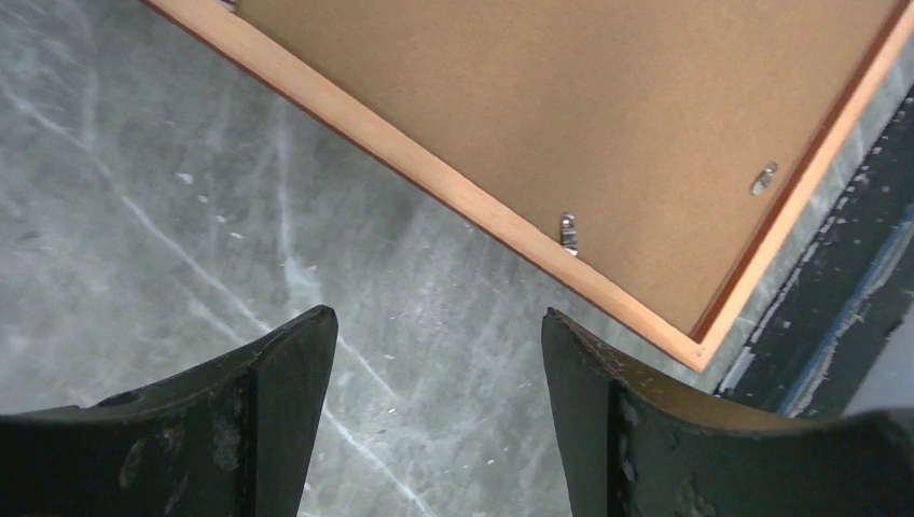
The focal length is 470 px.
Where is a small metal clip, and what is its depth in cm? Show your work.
Pixel: (569, 232)
Edge pixels: (568, 213), (568, 251)
Span in pixels = 251 - 213 = 38 px
Real span ~ 1.9 cm
Distance from the camera = focal length * real span / span in pixels = 470 * 1.9 / 38 = 23.5 cm
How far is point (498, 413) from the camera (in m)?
0.26
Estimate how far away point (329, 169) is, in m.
0.21
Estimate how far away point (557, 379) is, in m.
0.12
